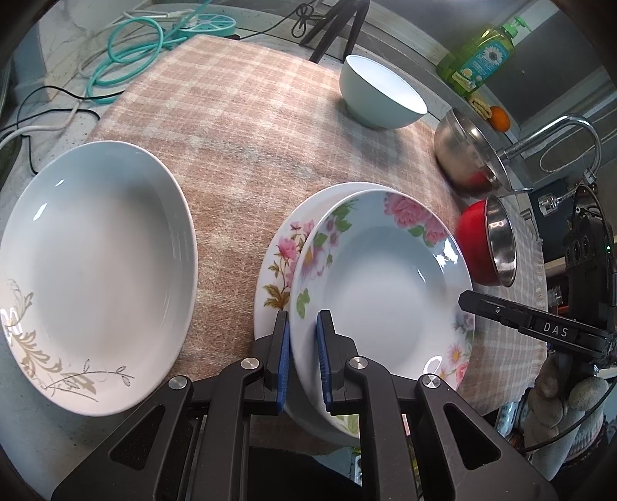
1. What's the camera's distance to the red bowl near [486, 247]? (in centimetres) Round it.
18 centimetres
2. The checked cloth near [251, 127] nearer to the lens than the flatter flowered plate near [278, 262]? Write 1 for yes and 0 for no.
0
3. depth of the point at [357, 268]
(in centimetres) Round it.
16 centimetres
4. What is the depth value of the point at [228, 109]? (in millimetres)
181 millimetres
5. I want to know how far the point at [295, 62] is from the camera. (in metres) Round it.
0.24 metres
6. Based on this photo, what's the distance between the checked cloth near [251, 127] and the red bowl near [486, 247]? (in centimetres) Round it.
25 centimetres
